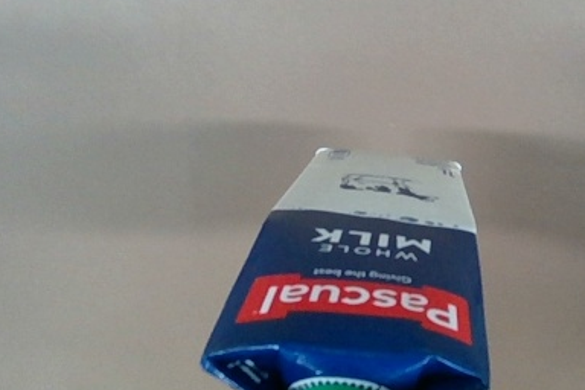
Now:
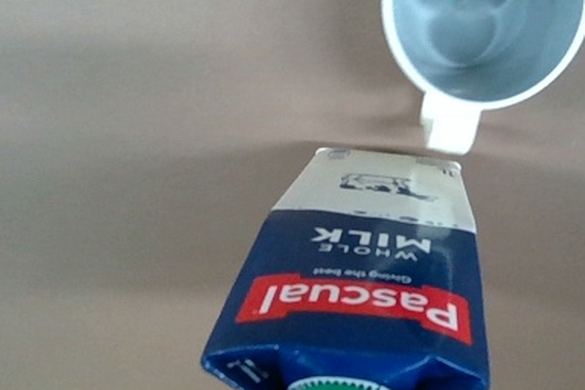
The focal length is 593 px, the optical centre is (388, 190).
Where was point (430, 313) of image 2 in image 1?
moved
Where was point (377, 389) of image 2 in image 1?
moved
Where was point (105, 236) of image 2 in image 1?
[477, 241]
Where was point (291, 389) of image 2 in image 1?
moved
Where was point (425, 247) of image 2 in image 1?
moved
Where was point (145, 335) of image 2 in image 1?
[492, 315]
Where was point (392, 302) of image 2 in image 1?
moved
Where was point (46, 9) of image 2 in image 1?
[467, 81]
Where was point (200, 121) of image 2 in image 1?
[565, 158]
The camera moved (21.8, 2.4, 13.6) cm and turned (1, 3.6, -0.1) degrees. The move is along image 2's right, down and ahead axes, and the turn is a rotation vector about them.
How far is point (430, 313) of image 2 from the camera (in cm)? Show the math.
In image 1: it moved, so can't triangulate
Depth by eye ≈ 14.4 cm
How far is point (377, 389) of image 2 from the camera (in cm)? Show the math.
In image 1: it moved, so can't triangulate
Depth by eye ≈ 13.1 cm
